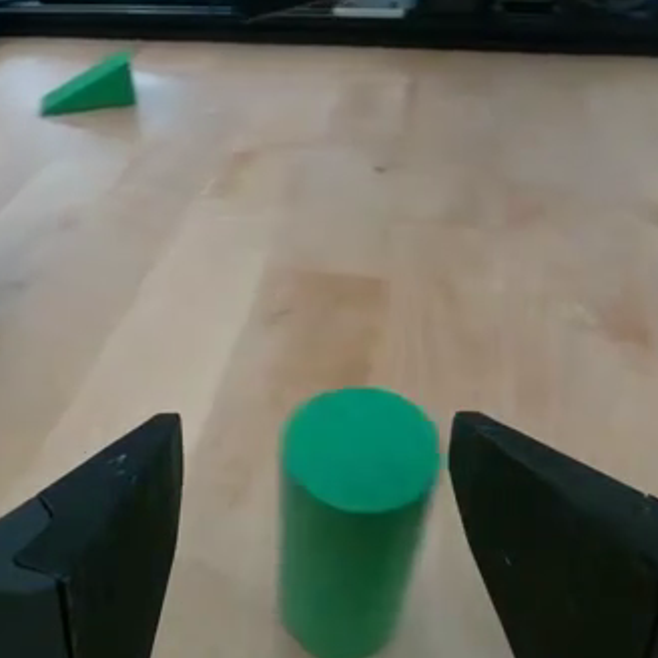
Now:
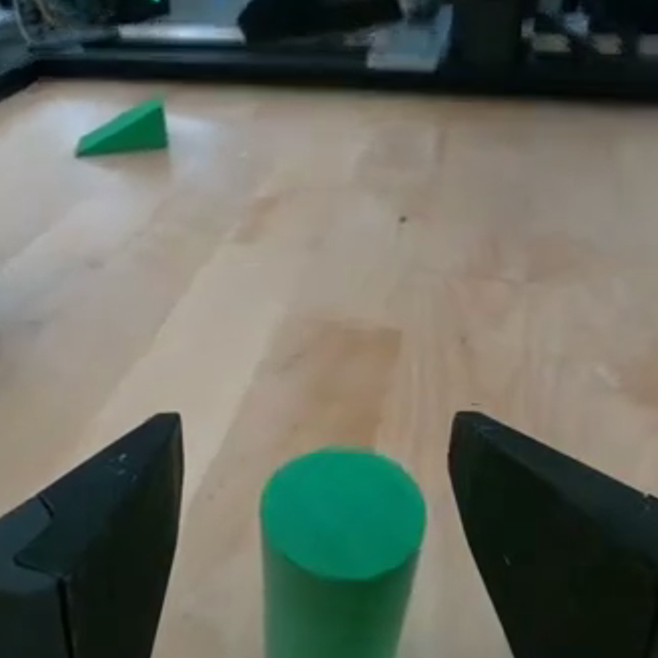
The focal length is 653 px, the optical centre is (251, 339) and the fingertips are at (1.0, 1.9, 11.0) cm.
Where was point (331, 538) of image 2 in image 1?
[350, 473]
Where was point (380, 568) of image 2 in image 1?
[399, 501]
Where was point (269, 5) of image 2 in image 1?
out of view
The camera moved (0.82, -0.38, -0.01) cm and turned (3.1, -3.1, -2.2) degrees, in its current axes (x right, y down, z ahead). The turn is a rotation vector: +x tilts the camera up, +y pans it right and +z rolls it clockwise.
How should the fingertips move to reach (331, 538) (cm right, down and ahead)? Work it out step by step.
Same point in image 1: (350, 473)
Lens distortion: small
Without the rotation = (350, 473) rotated by (-3.1, 3.1, 2.2) degrees = (382, 516)
Disparity in x = 382 - 331 = 51 px
Pixels from centre = 382 - 251 = 131 px
Depth = (focal length × move right - pixels from centre × move ahead) / disparity = (653 × 0.82 - 131 × (-0.01)) / 51 = (535.46 - (-1.31)) / 51 = 536.77 / 51 = 10.5 cm
Right of the camera = (x - centre x) × depth / focal length = (331 - 251) × 10.5 / 653 = 1.3 cm
Down from the camera = (y - centre y) × depth / focal length = (538 - 339) × 10.5 / 653 = 3.2 cm
Offset = (right, down, depth) - fingertips = (1.3, 3.2, 10.5) - (1.0, 1.9, 11.0) = (0.3, 1.3, -0.5) cm
Between the fingers? maybe
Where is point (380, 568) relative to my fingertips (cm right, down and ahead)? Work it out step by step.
Same point in image 1: (399, 501)
Lens distortion: small
Without the rotation = (399, 501) rotated by (-3.1, 3.1, 2.2) degrees = (432, 548)
Disparity in x = 432 - 380 = 52 px
Pixels from centre = 432 - 251 = 181 px
Depth = (focal length × move right - pixels from centre × move ahead) / disparity = (653 × 0.82 - 181 × (-0.01)) / 52 = (535.46 - (-1.81)) / 52 = 537.27 / 52 = 10.3 cm
Right of the camera = (x - centre x) × depth / focal length = (380 - 251) × 10.3 / 653 = 2.0 cm
Down from the camera = (y - centre y) × depth / focal length = (568 - 339) × 10.3 / 653 = 3.6 cm
Offset = (right, down, depth) - fingertips = (2.0, 3.6, 10.3) - (1.0, 1.9, 11.0) = (1.0, 1.7, -0.7) cm
Between the fingers? maybe
